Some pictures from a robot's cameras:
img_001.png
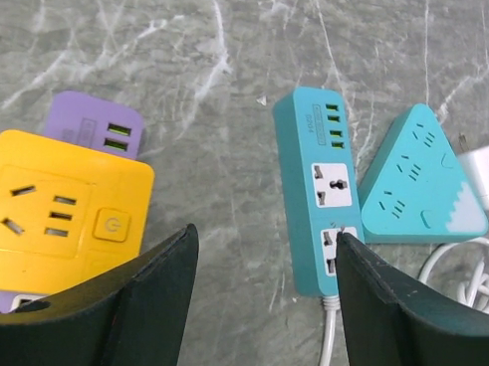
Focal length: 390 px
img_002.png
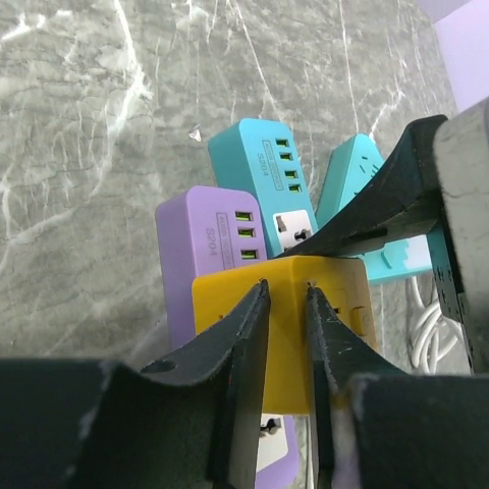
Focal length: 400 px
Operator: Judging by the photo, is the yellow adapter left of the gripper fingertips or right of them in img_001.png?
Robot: left
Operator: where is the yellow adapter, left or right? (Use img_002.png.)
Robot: right
